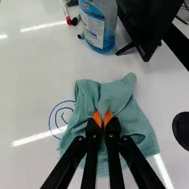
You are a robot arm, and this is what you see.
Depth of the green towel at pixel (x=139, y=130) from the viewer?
17.2 cm
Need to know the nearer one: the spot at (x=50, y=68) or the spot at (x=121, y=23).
The spot at (x=50, y=68)
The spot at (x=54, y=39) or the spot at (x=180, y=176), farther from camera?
The spot at (x=54, y=39)
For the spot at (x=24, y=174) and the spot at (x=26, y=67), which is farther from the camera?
The spot at (x=26, y=67)
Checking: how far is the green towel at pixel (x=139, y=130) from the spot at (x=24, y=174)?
23.8 cm
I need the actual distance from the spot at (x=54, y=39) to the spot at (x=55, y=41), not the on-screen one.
1.2 cm
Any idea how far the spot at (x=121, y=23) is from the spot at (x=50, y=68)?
31.0 cm
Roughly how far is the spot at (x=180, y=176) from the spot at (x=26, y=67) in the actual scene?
45.8 cm
